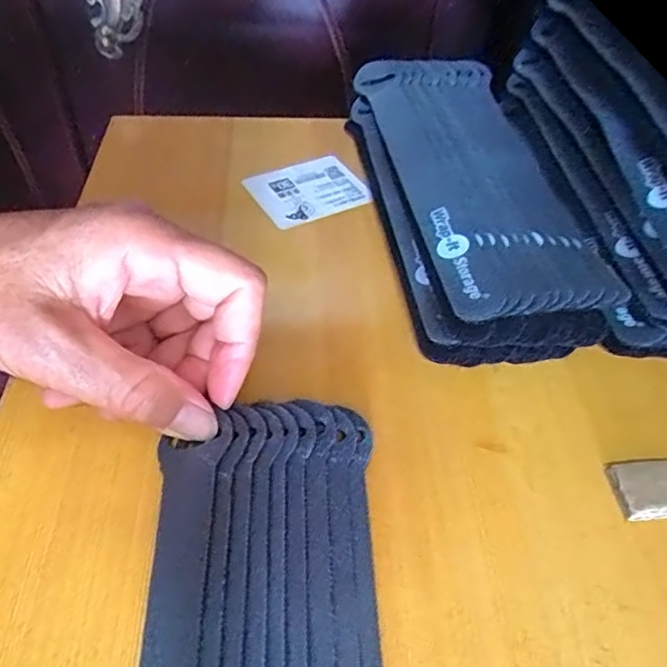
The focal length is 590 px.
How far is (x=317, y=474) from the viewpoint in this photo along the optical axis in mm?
195

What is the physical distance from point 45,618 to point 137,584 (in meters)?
0.026

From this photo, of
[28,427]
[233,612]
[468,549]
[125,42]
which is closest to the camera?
[233,612]

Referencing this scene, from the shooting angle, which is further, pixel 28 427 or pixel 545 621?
pixel 28 427

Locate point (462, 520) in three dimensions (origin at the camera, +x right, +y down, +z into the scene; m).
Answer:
(0.043, 0.062, 0.195)

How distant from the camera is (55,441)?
20.7 cm

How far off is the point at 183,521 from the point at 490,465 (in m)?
0.106

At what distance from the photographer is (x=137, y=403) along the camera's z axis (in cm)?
18.5

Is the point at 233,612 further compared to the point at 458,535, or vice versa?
the point at 458,535

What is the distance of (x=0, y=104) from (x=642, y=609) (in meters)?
0.534

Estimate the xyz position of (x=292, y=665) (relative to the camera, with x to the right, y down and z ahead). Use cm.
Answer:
(-1.1, 8.8, 15.7)

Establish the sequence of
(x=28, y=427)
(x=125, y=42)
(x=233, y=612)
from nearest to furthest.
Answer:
(x=233, y=612) → (x=28, y=427) → (x=125, y=42)

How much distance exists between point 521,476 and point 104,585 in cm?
14.0

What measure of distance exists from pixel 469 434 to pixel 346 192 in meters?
0.162

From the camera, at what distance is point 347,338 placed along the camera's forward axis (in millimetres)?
253

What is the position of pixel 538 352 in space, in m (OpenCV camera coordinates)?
(0.082, 0.007, 0.236)

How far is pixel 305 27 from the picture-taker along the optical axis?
46.8 cm

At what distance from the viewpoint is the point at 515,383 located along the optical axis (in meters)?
0.235

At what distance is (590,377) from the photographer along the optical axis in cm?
23.9

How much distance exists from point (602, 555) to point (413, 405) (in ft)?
0.260

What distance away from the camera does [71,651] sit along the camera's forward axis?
163mm

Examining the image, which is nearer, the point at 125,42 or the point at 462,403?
the point at 462,403

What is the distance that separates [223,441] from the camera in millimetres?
202
